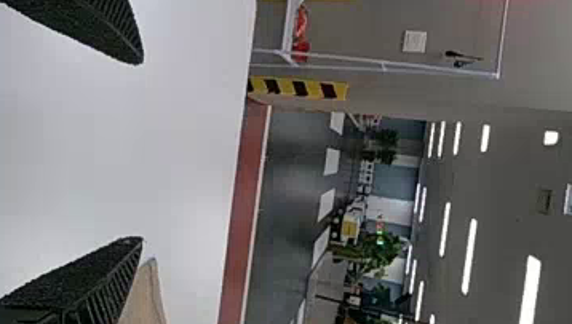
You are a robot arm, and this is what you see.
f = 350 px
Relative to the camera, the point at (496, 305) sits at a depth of 4.58 m.
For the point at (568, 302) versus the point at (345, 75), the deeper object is the point at (568, 302).
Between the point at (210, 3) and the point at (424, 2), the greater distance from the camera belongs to the point at (424, 2).
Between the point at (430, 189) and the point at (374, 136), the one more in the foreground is the point at (430, 189).
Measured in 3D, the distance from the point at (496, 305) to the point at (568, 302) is 1.76 m.
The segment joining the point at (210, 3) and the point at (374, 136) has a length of 14.64 m.
